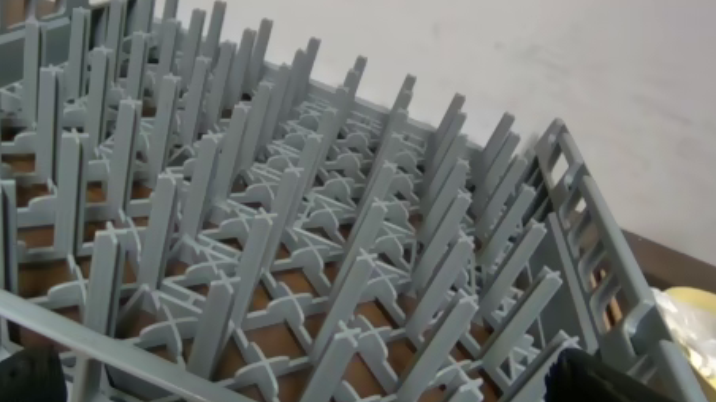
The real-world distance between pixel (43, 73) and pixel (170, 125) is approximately 9.1 cm.
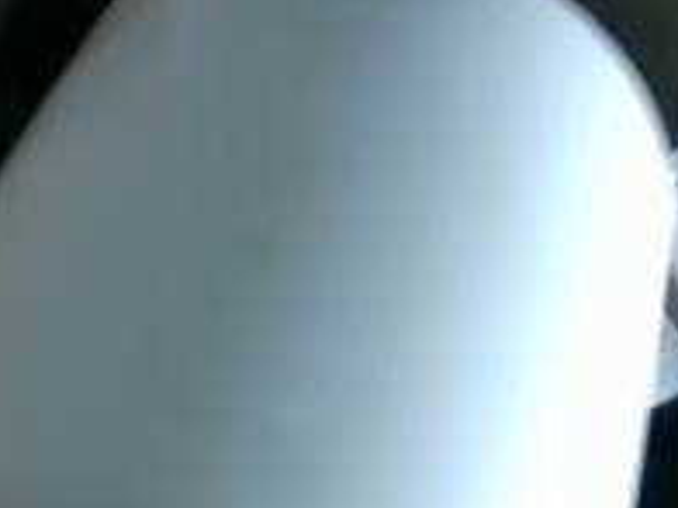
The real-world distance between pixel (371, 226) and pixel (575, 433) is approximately 2.2 cm.
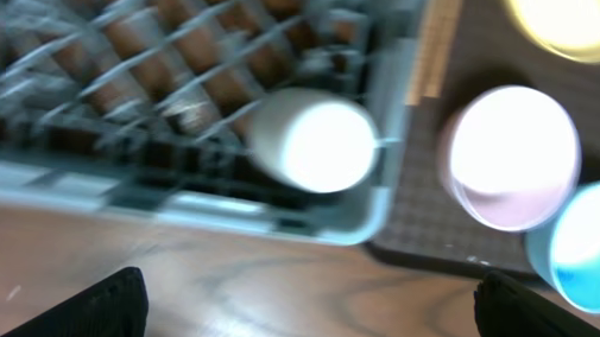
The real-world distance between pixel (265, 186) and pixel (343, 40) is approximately 13.7 cm.
